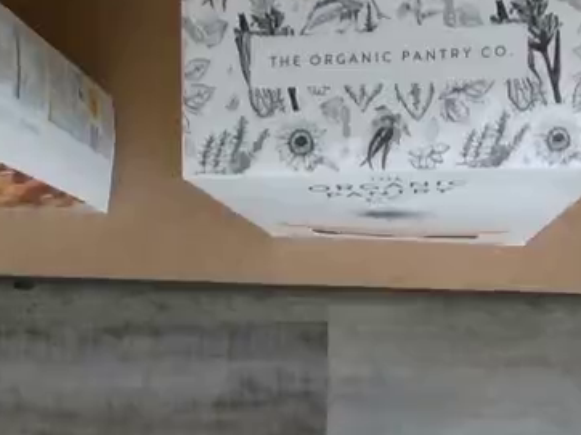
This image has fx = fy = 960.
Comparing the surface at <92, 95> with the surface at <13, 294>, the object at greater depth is the surface at <13, 294>.
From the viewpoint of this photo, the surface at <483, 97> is 266 mm away.
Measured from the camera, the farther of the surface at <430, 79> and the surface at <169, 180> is the surface at <169, 180>.
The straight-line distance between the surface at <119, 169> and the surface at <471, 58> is 244 mm.
